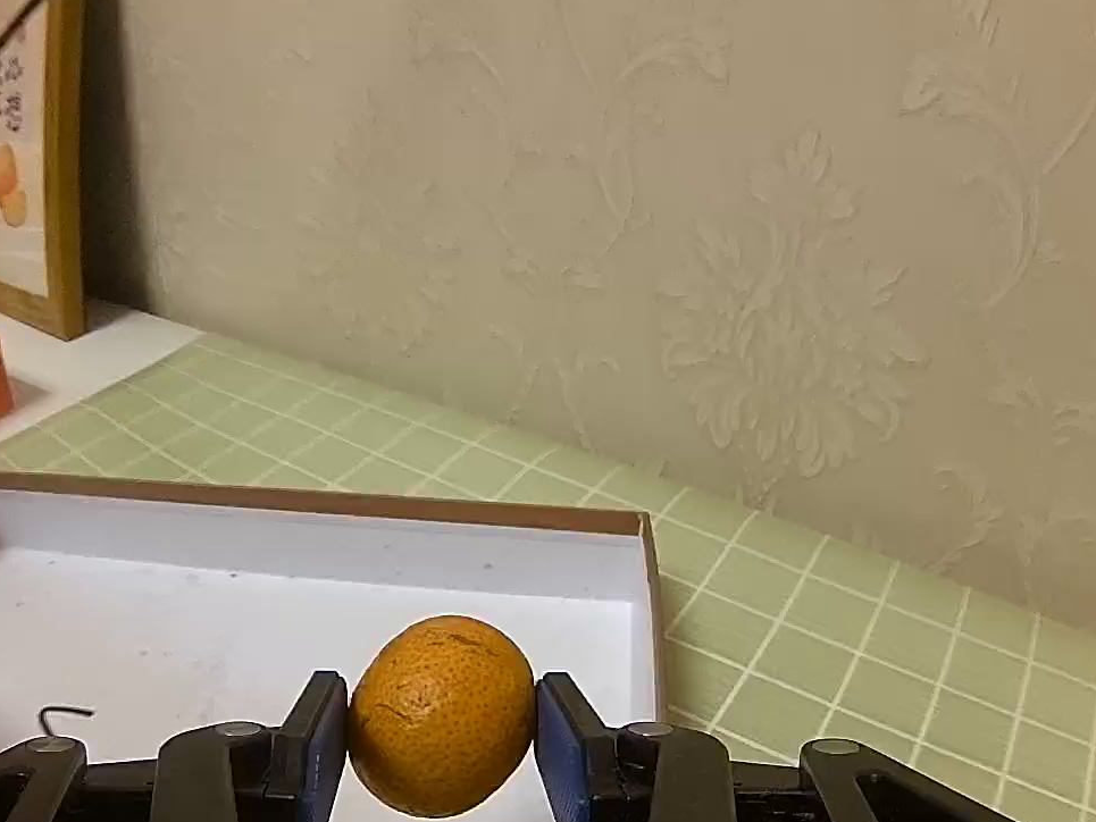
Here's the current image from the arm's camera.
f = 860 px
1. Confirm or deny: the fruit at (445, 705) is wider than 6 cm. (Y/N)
N
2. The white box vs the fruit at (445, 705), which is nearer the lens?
the fruit
